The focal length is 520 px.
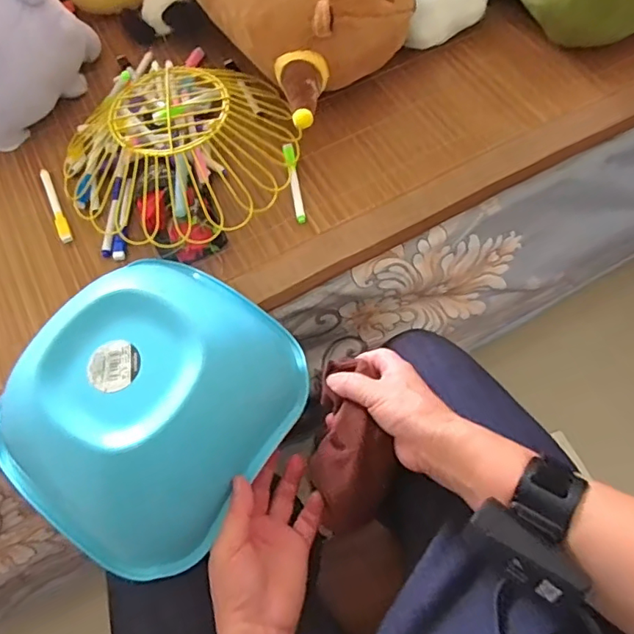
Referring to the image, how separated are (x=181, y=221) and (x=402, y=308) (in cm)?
29.5

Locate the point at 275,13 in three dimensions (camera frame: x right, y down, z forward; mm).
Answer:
(-46, -335, 548)

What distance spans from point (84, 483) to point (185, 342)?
0.468 feet

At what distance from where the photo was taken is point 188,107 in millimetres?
580

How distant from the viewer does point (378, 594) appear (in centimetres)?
51.3

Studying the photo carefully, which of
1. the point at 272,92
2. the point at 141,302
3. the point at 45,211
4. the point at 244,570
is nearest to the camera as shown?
the point at 244,570

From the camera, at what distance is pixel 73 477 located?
423 mm

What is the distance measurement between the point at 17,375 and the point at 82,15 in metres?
0.597

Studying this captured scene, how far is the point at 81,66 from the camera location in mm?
668

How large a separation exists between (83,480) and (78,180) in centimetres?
35.2

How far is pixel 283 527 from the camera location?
468 mm

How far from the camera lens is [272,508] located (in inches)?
18.79

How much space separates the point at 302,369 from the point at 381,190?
241 millimetres

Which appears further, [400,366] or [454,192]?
[454,192]

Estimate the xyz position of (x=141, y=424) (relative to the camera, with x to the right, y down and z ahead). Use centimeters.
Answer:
(-13.5, 8.2, 39.4)

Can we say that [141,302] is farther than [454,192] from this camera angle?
No

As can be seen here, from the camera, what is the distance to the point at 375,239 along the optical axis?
0.584 meters

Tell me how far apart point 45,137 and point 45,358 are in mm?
360

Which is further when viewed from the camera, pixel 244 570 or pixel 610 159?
pixel 610 159

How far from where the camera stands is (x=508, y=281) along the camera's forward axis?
2.282 feet

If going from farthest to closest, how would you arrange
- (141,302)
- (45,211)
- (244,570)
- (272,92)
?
(272,92) → (45,211) → (141,302) → (244,570)

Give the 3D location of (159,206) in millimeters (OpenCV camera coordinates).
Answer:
(-172, -120, 546)

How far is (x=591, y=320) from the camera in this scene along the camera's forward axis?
1.517 meters
